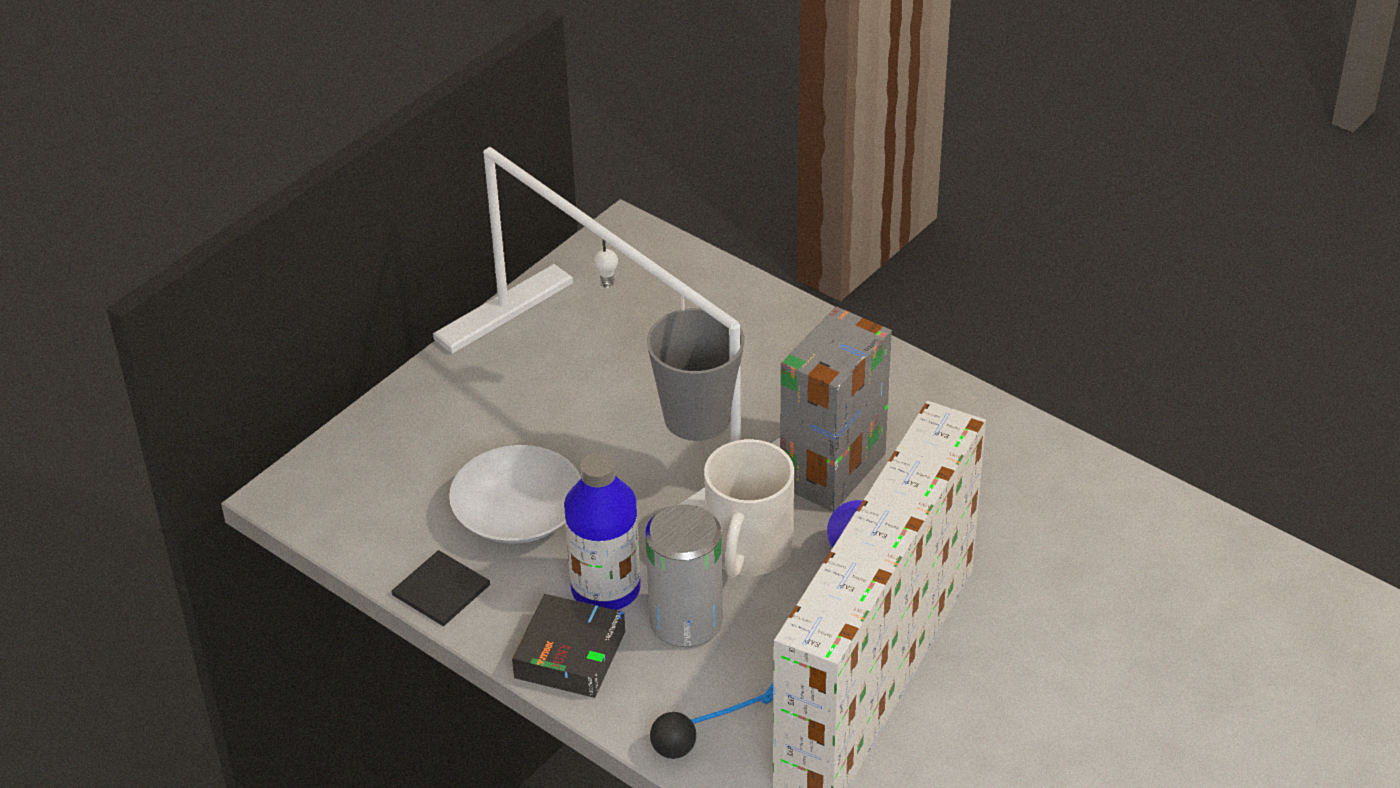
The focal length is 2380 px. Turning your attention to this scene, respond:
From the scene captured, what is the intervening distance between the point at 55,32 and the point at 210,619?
231.9cm

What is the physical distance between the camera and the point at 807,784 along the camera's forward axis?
1971mm

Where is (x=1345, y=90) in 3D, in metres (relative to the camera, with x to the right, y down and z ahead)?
(1.122, -0.527, 4.128)

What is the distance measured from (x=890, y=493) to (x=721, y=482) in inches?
9.99

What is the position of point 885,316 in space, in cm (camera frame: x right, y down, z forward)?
(30.0, -12.5, 384.0)

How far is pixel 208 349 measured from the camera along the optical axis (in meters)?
2.274

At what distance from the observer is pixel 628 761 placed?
6.654ft

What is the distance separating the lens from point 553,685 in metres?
2.085

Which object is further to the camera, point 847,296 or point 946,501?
point 847,296

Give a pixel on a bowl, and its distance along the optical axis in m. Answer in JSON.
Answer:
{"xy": [513, 493], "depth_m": 2.259}

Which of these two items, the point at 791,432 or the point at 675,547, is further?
the point at 791,432

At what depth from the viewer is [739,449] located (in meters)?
2.178

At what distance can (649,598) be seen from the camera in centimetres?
210.6

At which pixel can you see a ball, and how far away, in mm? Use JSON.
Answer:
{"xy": [673, 735], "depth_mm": 2003}

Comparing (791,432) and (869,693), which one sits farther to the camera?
(791,432)

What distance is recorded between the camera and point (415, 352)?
8.355 feet

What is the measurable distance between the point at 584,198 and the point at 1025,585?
2038 mm

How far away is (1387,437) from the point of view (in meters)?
3.616

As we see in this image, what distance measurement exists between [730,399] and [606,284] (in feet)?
0.591
